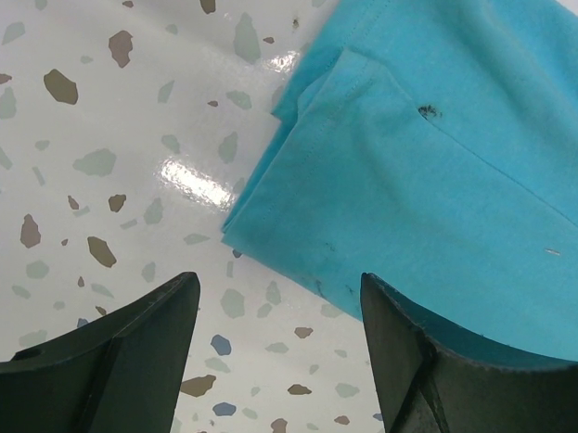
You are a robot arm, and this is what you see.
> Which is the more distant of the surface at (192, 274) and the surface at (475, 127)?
The surface at (475, 127).
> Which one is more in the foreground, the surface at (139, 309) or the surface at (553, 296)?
The surface at (139, 309).
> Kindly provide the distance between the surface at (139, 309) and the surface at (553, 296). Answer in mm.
About 226mm.
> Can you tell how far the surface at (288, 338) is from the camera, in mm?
About 226mm.
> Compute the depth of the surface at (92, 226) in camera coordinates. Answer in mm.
About 212mm.
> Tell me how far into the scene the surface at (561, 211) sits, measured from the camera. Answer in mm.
About 193mm.
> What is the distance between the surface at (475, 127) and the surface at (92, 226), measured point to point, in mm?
About 219mm.
